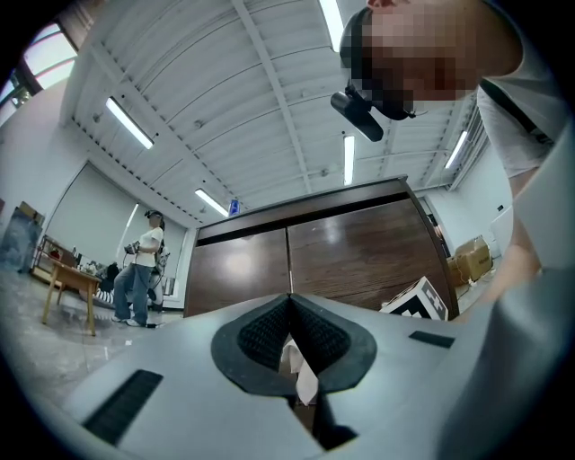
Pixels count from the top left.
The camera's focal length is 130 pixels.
<question>So how far away from us is the point at (x=187, y=195) in this picture, in meters?</question>
<answer>roughly 3.31 metres</answer>
<question>So how far away from us is the point at (x=170, y=181) in this picture, in meters?</question>
<answer>roughly 2.78 metres</answer>
<question>So how far away from us is the point at (x=181, y=171) in this picture, in meters?</question>
<answer>roughly 2.59 metres</answer>
<question>So how far away from us is the point at (x=353, y=179) in this picture, in meters?</question>
<answer>roughly 3.38 metres</answer>
<question>So how far away from us is the point at (x=379, y=213) in this picture, in meters?</question>
<answer>roughly 0.32 metres</answer>
